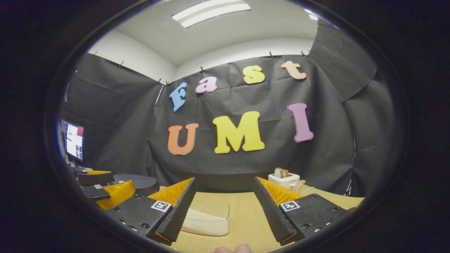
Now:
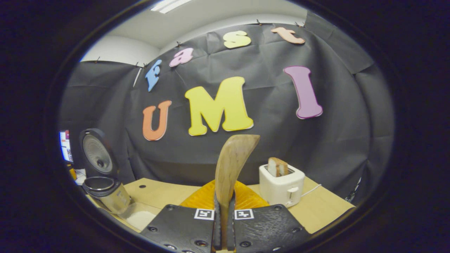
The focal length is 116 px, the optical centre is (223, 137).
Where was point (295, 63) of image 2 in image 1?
[296, 98]
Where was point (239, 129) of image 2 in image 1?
[254, 149]
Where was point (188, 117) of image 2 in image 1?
[214, 139]
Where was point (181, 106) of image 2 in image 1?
[208, 129]
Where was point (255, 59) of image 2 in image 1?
[267, 95]
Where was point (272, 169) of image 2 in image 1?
[277, 174]
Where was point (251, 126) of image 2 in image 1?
[263, 147]
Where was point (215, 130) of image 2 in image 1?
[236, 150]
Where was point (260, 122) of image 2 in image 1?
[269, 144]
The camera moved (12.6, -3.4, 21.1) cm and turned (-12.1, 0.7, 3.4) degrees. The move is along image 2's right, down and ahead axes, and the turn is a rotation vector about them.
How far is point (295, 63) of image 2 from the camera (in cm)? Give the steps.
Same point in image 1: (296, 98)
Lens distortion: too large to triangulate
Estimated depth ≈ 42.2 cm
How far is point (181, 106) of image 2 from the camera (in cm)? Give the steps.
Same point in image 1: (208, 129)
Lens distortion: too large to triangulate
Estimated depth ≈ 66.5 cm
